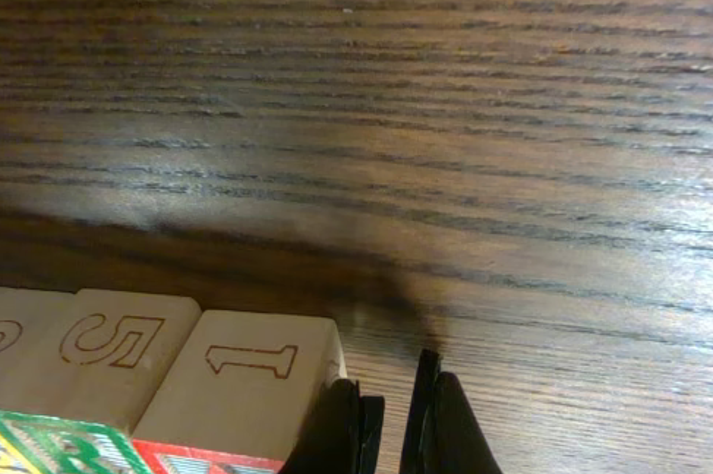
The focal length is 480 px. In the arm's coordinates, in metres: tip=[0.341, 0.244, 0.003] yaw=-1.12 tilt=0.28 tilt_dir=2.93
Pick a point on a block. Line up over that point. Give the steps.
Block: pixel (258, 363)
Where the gripper would land: (372, 358)
Error right in the picture ≈ -0.019 m
Error up in the picture ≈ 0.010 m
Picture right, in the arm's axes = (cos(yaw), sin(yaw)) = (cos(-1.12), sin(-1.12)) = (0.436, -0.900)
Picture up, in the arm's axes = (-sin(yaw), cos(yaw)) = (0.900, 0.436)
Move = error right · picture right + error up · picture up = -0.019 · (0.436, -0.900) + 0.010 · (0.900, 0.436) = (0.001, 0.021) m
Target = tip + move = (0.341, 0.244) + (0.001, 0.021) = (0.342, 0.265) m
Length of the move = √(0.001² + 0.021²) = 0.021 m
Lined up to begin with (within 0.02 m)? 0.021 ≥ 0.02, so no
